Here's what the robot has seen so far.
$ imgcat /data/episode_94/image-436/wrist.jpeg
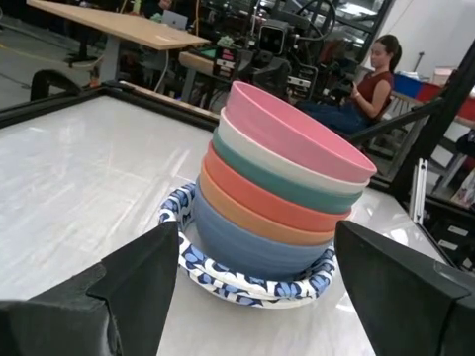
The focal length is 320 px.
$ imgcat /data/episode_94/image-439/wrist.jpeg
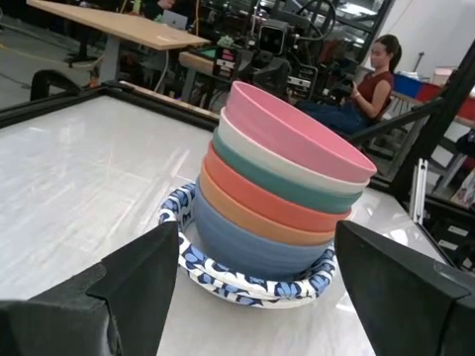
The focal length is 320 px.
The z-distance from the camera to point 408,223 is 71 centimetres.
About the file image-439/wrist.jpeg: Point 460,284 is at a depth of 6 centimetres.
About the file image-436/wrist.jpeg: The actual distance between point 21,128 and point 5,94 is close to 257 centimetres.
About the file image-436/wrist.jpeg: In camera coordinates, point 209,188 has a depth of 30 centimetres.
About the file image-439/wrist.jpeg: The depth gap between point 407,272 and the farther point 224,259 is 22 centimetres.
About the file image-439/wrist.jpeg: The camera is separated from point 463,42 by 357 centimetres.
